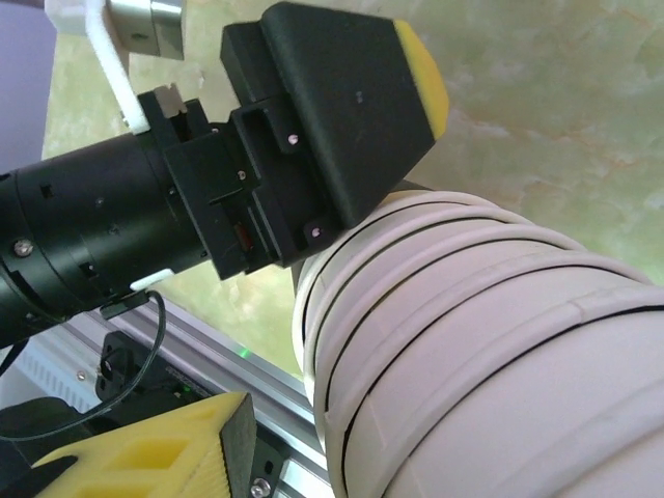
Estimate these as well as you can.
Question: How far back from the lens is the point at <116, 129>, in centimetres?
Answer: 34.3 centimetres.

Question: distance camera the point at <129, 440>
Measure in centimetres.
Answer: 6.9 centimetres.

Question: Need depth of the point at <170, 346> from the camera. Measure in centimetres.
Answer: 33.9 centimetres.

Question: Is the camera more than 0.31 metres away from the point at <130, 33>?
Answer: No.

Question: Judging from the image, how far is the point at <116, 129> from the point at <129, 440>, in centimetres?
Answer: 34.1 centimetres.

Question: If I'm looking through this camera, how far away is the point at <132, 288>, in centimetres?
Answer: 14.9 centimetres.

